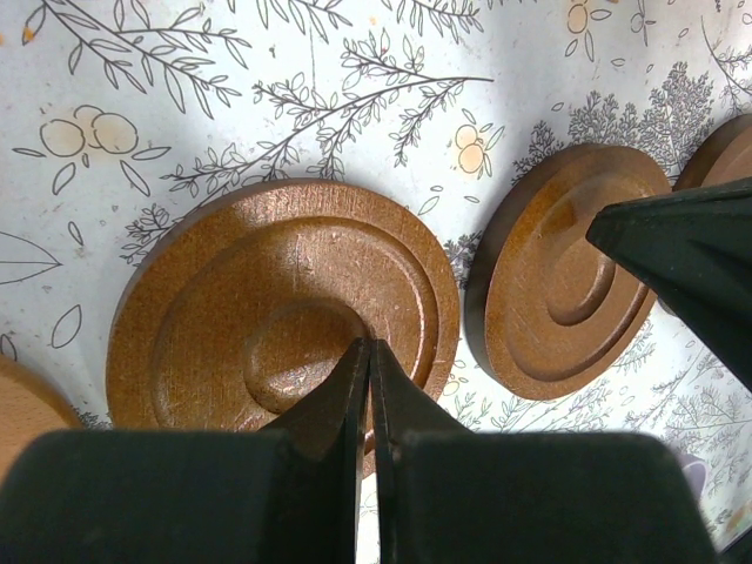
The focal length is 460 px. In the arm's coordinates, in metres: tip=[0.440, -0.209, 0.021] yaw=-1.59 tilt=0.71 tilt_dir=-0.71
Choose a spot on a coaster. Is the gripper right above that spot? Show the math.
Coaster: at (283, 306)
Spot straight below the gripper: (356, 336)
Gap right in the image ≈ -0.027 m
Gap up in the image ≈ 0.018 m
Image right, in the arm's axes = (cos(yaw), sin(yaw)) = (cos(-1.59), sin(-1.59)) = (-0.019, -1.000)
Image up, in the arm's axes = (-sin(yaw), cos(yaw)) = (1.000, -0.019)
Move = gap right × image right + gap up × image up = -0.027 × (-0.019, -1.000) + 0.018 × (1.000, -0.019) = (0.019, 0.027) m
Goal = tip + move = (0.440, -0.209) + (0.019, 0.027) = (0.459, -0.182) m
Distance to move = √(0.019² + 0.027²) = 0.033 m
Lined up (within 0.02 m)? 0.033 ≥ 0.02, so no
